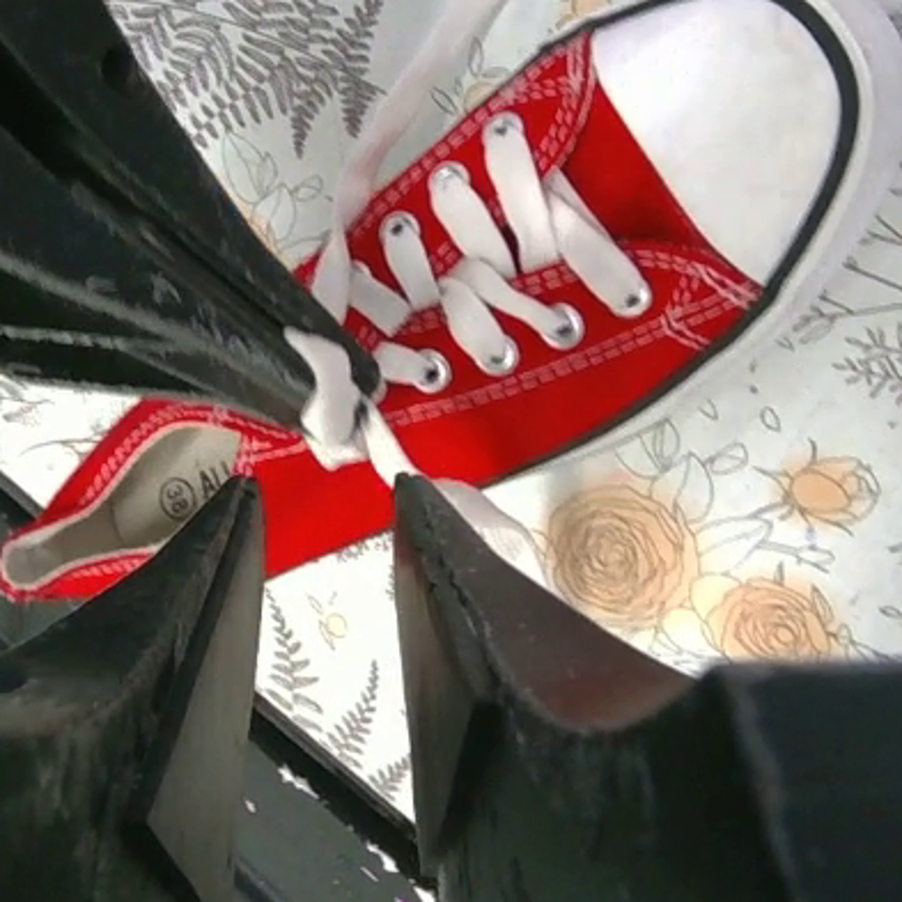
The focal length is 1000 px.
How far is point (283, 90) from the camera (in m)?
0.304
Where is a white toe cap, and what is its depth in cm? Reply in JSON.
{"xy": [717, 74], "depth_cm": 20.3}
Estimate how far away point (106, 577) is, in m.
0.275
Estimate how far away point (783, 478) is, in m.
0.246
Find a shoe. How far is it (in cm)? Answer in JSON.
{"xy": [595, 249], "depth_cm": 21.8}
